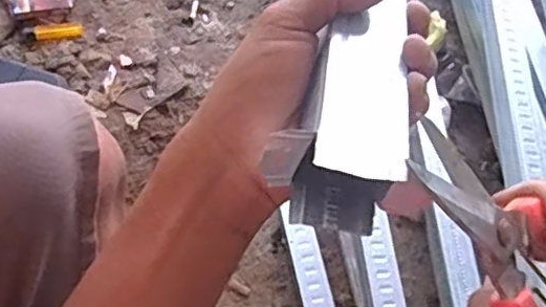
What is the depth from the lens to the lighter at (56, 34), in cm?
89.1
